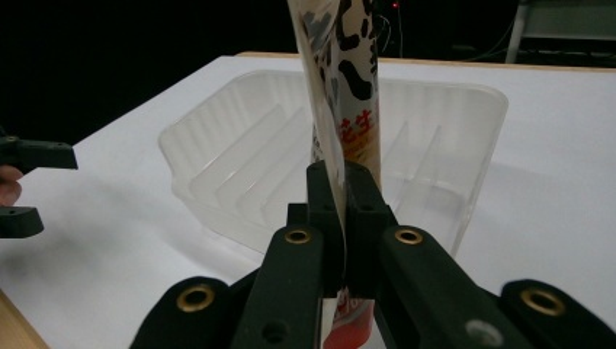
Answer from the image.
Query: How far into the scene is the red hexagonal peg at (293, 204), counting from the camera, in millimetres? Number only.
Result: Not in this picture.
Query: Need the camera-distance difference: the surface at (79, 153) minus the surface at (167, 253). (Unit: millimetres) Number only.
Result: 175
Query: Compute the depth of the surface at (48, 234) in camera coordinates. (Unit: millimetres) Number only.
Result: 329
Query: Find any container. Give the pixel, then the depth in millimetres.
Result: (240, 175), 255 mm
